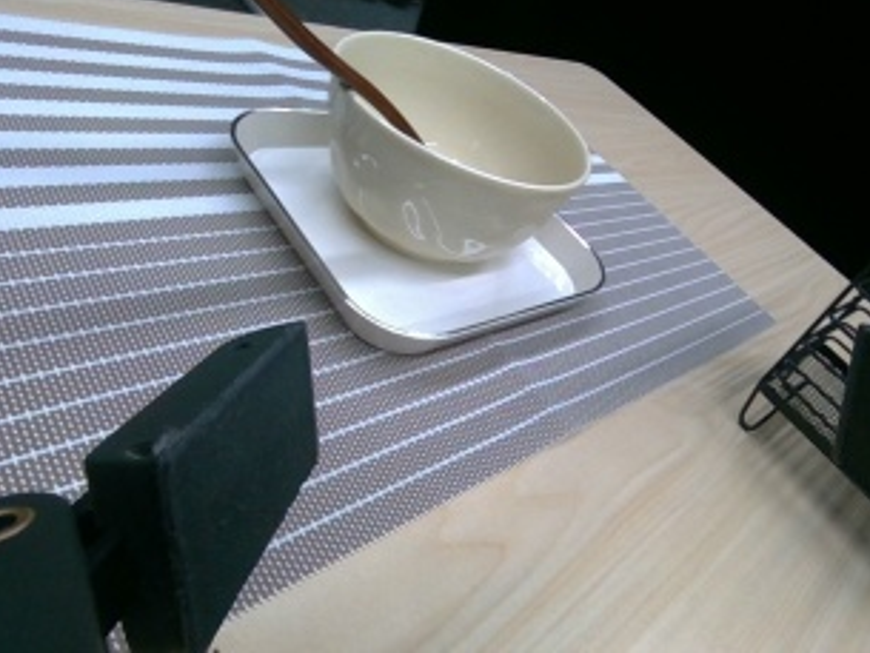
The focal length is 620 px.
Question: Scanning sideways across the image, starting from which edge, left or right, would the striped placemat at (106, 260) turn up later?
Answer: right

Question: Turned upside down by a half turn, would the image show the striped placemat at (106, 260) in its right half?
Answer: yes

